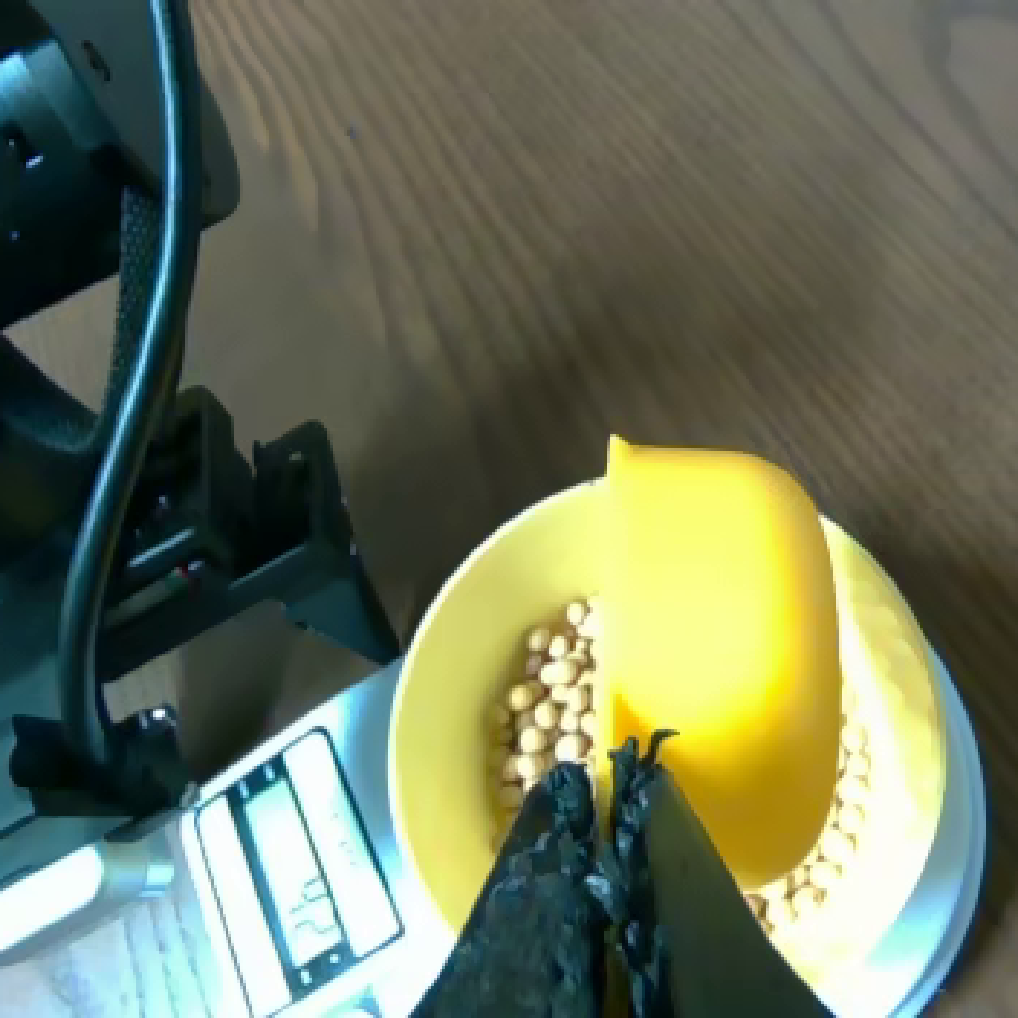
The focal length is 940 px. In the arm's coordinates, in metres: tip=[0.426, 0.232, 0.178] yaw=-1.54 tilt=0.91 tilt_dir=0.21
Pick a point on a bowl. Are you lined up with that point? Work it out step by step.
Bowl: at (443, 681)
Where the gripper would land, going straight down: (728, 936)
Error right in the picture ≈ -0.057 m
Error up in the picture ≈ 0.054 m
Picture right, in the arm's axes = (cos(yaw), sin(yaw)) = (cos(-1.54), sin(-1.54)) = (0.031, -1.000)
Picture up, in the arm's axes = (-sin(yaw), cos(yaw)) = (1.000, 0.031)
Move = error right × picture right + error up × picture up = -0.057 × (0.031, -1.000) + 0.054 × (1.000, 0.031) = (0.052, 0.059) m
Target = tip + move = (0.426, 0.232) + (0.052, 0.059) = (0.478, 0.291) m
Distance to move = √(0.052² + 0.059²) = 0.079 m
Lined up (within 0.02 m)? 0.079 ≥ 0.02, so no
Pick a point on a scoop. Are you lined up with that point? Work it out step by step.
Scoop: at (724, 637)
Where the gripper would land, going straight down: (728, 936)
Error right in the picture ≈ 0.017 m
Error up in the picture ≈ 0.024 m
Picture right, in the arm's axes = (cos(yaw), sin(yaw)) = (cos(-1.54), sin(-1.54)) = (0.031, -1.000)
Picture up, in the arm's axes = (-sin(yaw), cos(yaw)) = (1.000, 0.031)
Move = error right × picture right + error up × picture up = 0.017 × (0.031, -1.000) + 0.024 × (1.000, 0.031) = (0.025, -0.016) m
Target = tip + move = (0.426, 0.232) + (0.025, -0.016) = (0.451, 0.216) m
Distance to move = √(0.025² + (-0.016)²) = 0.030 m
Lined up (within 0.02 m)? 0.030 ≥ 0.02, so no
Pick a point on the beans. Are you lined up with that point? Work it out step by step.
Beans: at (559, 695)
Where the gripper would land, going straight down: (728, 936)
Error right in the picture ≈ -0.034 m
Error up in the picture ≈ 0.055 m
Picture right, in the arm's axes = (cos(yaw), sin(yaw)) = (cos(-1.54), sin(-1.54)) = (0.031, -1.000)
Picture up, in the arm's axes = (-sin(yaw), cos(yaw)) = (1.000, 0.031)
Move = error right × picture right + error up × picture up = -0.034 × (0.031, -1.000) + 0.055 × (1.000, 0.031) = (0.054, 0.036) m
Target = tip + move = (0.426, 0.232) + (0.054, 0.036) = (0.480, 0.268) m
Distance to move = √(0.054² + 0.036²) = 0.065 m
Lined up (within 0.02 m)? 0.065 ≥ 0.02, so no
